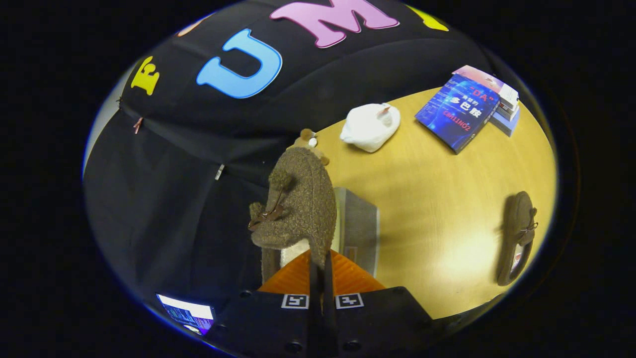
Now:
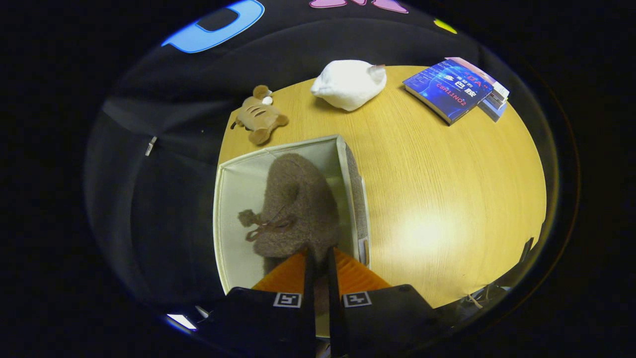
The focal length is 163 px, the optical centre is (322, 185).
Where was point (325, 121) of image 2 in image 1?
[355, 161]
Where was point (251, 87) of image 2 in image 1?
[298, 130]
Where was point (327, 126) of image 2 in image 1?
[356, 166]
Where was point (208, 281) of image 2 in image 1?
[255, 284]
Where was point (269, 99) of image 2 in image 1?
[314, 140]
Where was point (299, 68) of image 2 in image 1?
[332, 111]
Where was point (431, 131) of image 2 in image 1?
[438, 162]
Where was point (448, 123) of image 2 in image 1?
[455, 152]
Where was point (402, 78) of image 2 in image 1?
[416, 110]
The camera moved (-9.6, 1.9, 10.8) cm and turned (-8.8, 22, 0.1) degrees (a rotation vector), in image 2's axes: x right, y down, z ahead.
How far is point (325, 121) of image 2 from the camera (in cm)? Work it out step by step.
In image 1: (355, 161)
Lens distortion: too large to triangulate
Depth by eye ≈ 38.4 cm
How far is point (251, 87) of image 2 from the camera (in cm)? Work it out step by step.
In image 1: (298, 130)
Lens distortion: too large to triangulate
Depth by eye ≈ 47.6 cm
